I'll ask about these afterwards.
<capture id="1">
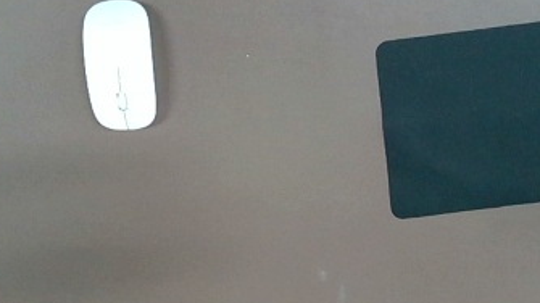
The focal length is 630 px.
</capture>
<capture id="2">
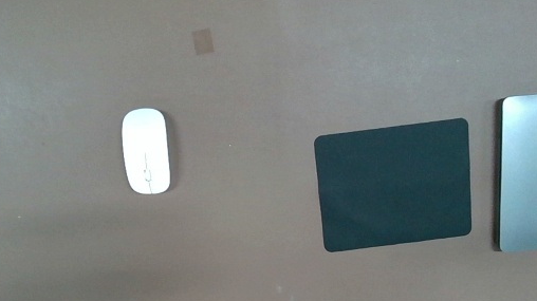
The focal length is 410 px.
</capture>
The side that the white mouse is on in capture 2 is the left.
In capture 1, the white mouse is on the left.
